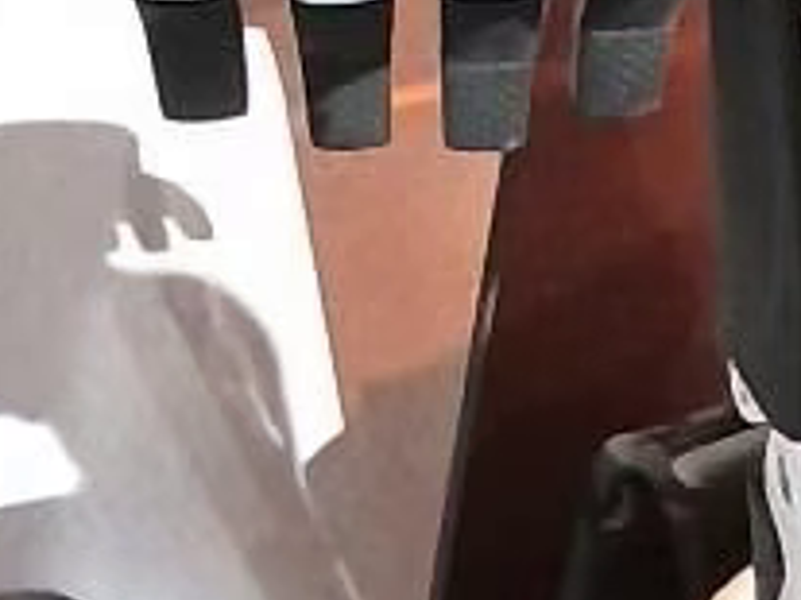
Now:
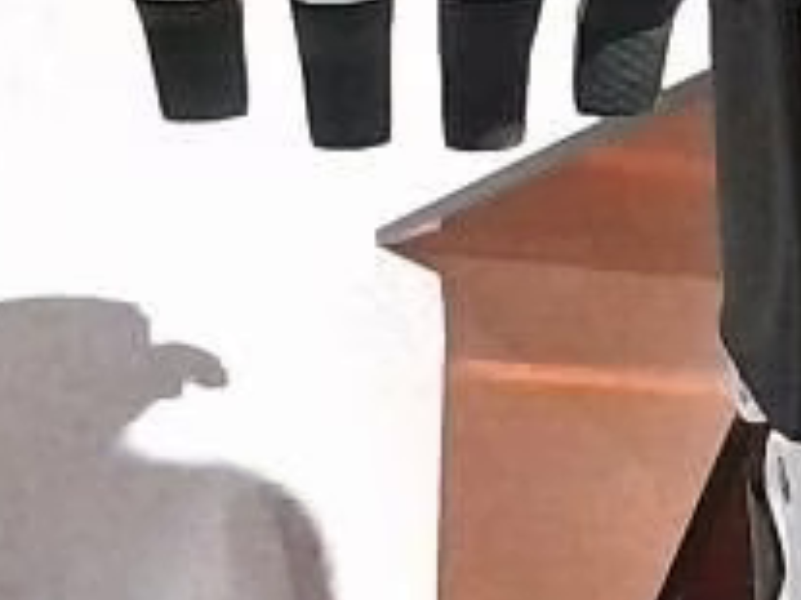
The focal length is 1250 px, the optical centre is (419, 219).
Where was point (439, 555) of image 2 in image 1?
[323, 294]
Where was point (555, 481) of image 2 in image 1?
[419, 202]
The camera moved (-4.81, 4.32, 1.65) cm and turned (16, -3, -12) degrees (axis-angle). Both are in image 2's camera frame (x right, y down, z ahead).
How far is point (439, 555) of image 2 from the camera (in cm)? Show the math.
In image 1: (323, 294)
Lens distortion: small
Corrected for the turn = (323, 294) rotated by (-16, 3, 12) degrees = (333, 640)
Parallax in x = 333 - 439 = -106 px
Pixels from centre = 333 - 419 = -86 px
Depth = (focal length * move right - pixels from centre * move ahead) / parallax = (1250 * (-4.81) - (-86) * 1.65) / (-106) = (-6012.5 - (-141.9)) / (-106) = -5870.6 / (-106) = 55.4 cm
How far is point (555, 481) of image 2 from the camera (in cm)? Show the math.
In image 1: (419, 202)
Lens distortion: small
Corrected for the turn = (419, 202) rotated by (-16, 3, 12) degrees = (452, 564)
Parallax in x = 452 - 555 = -103 px
Pixels from centre = 452 - 419 = 33 px
Depth = (focal length * move right - pixels from centre * move ahead) / parallax = (1250 * (-4.81) - 33 * 1.65) / (-103) = (-6012.5 - 54.45) / (-103) = -6066.95 / (-103) = 58.9 cm
